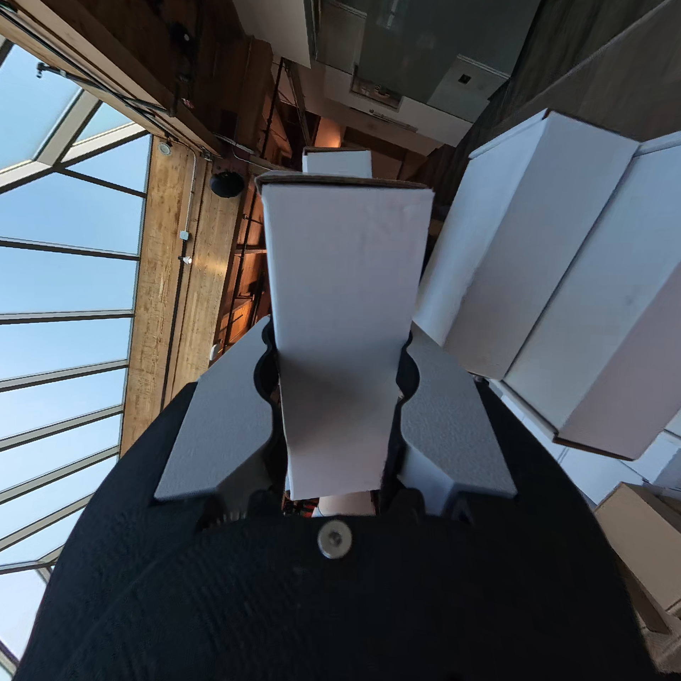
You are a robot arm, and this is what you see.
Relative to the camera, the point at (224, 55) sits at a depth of 330 cm.
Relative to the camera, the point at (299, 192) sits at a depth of 8 cm.
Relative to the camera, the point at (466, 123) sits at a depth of 437 cm.
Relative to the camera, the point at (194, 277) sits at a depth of 405 cm.
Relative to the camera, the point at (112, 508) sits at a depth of 6 cm.
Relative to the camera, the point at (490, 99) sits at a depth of 397 cm.
